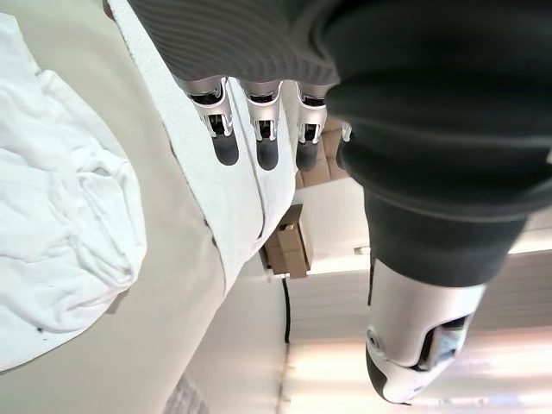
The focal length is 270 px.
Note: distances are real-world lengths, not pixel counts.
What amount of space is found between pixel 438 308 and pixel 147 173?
44.0 centimetres

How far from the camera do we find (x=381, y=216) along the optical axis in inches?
2.49

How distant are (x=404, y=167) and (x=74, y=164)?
1.188 ft

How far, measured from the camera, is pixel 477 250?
0.056 meters

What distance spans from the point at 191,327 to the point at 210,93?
1.522ft

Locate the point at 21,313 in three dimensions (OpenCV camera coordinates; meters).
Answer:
(-0.245, 0.085, 0.244)

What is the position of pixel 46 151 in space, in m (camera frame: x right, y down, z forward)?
(-0.243, -0.072, 0.269)

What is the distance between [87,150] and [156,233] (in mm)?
147

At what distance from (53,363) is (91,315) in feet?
0.179

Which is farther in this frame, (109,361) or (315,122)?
(109,361)

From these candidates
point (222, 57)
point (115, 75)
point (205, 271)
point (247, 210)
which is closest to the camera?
point (222, 57)

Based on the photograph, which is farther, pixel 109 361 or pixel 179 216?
pixel 179 216

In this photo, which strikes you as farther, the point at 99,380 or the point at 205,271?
the point at 205,271

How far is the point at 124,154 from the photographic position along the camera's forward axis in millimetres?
366

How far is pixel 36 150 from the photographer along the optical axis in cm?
26.0

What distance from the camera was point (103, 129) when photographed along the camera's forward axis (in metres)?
0.345

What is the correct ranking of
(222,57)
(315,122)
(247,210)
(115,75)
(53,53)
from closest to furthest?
(222,57), (315,122), (53,53), (115,75), (247,210)

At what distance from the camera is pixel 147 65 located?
0.457 metres

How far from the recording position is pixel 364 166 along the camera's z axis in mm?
63

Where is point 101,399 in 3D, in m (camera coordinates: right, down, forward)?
(-0.219, 0.212, 0.315)

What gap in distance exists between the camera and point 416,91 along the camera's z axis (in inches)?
1.88

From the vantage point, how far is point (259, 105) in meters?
0.134

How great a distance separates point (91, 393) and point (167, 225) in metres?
0.239
